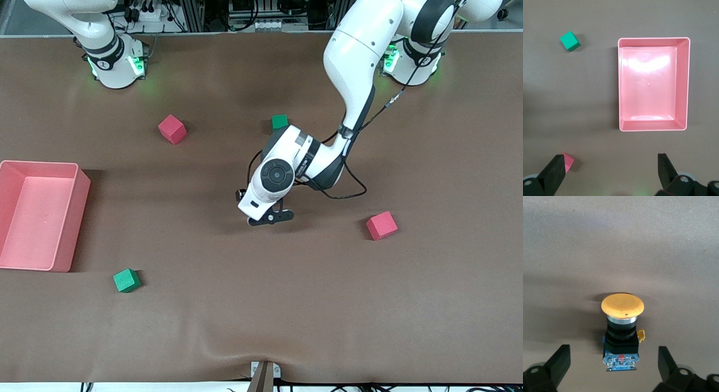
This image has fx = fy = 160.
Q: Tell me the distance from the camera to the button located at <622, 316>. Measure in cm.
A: 12.5 cm
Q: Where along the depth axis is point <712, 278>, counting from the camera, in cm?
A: 15.6 cm
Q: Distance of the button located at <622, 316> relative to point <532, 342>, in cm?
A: 11.4 cm
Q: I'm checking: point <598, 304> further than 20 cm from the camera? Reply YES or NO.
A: NO
